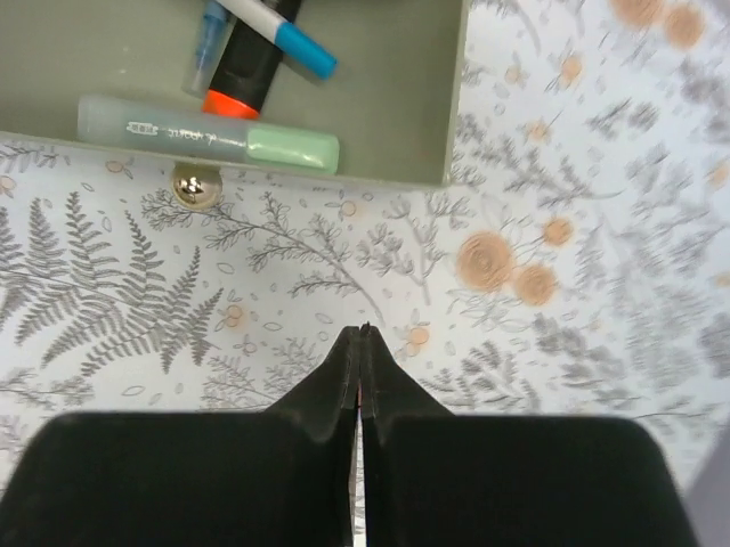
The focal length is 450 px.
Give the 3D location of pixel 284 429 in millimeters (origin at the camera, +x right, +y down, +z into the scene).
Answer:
(-6, 12, 35)

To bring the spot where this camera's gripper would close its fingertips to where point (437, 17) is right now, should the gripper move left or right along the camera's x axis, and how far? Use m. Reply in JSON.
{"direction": "right", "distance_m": 0.032}

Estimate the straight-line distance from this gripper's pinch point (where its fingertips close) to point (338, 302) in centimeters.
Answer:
13.3

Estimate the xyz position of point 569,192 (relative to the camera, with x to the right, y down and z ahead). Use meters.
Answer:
(0.138, -0.058, 0.301)

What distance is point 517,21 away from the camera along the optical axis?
28.1cm

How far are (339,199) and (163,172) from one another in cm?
10.2

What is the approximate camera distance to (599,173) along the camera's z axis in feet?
0.994

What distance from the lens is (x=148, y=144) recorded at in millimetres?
203

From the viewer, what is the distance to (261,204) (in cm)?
26.6

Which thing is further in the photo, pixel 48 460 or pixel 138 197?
pixel 138 197

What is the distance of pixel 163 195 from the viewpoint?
25.6cm

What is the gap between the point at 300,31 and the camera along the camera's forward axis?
0.710ft

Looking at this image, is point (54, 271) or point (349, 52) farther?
point (54, 271)

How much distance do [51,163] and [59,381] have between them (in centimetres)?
12.4

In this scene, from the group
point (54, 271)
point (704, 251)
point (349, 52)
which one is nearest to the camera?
point (349, 52)

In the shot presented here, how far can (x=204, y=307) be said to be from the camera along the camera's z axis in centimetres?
26.7

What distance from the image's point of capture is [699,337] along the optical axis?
13.13 inches

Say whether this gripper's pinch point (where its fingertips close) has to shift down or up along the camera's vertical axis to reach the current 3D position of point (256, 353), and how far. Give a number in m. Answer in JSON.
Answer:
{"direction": "down", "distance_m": 0.027}

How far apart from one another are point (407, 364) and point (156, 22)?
24.7cm

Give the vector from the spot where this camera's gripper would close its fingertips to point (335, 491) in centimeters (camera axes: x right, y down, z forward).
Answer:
(-0.2, 0.7, -9.4)

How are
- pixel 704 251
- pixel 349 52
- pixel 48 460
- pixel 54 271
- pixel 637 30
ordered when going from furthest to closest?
pixel 704 251 > pixel 637 30 > pixel 54 271 > pixel 349 52 > pixel 48 460

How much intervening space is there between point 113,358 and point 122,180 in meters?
0.103

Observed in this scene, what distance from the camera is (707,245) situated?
1.067 feet

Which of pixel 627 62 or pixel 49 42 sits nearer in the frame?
pixel 49 42

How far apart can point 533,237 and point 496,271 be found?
0.112ft

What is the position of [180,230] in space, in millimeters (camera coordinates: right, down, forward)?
(-107, -28, 260)

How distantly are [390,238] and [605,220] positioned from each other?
15.3 cm
